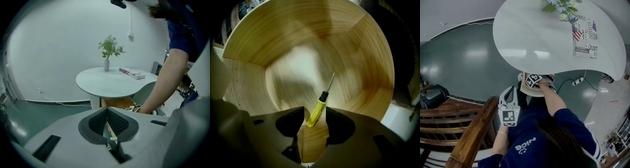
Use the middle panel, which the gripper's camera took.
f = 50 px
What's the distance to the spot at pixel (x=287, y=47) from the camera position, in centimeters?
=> Approx. 8.9 centimeters
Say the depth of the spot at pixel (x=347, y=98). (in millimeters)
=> Approx. 120 millimeters
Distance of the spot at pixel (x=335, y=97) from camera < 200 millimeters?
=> Yes
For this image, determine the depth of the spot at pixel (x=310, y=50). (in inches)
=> Approx. 3.9 inches
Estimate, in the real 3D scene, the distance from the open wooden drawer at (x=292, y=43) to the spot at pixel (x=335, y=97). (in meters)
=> Approx. 0.158 meters
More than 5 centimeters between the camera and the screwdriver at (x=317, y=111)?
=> Yes
